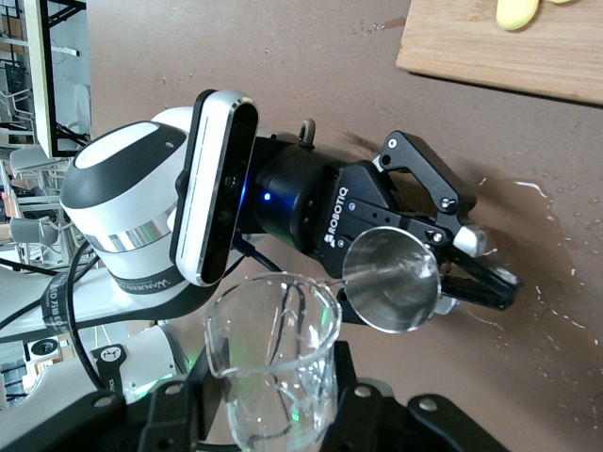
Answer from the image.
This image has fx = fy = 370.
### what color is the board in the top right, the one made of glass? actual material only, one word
Wood

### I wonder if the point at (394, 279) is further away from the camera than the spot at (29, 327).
no

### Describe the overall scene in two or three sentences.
A white robot arm with a black gripper holds a small metal cup over a brownish work surface, close to a clear glass in the foreground. The surface is wet on the right, and part of a wooden board with something yellow on it shows at the top right. Tables and chairs are visible in the background on the left.

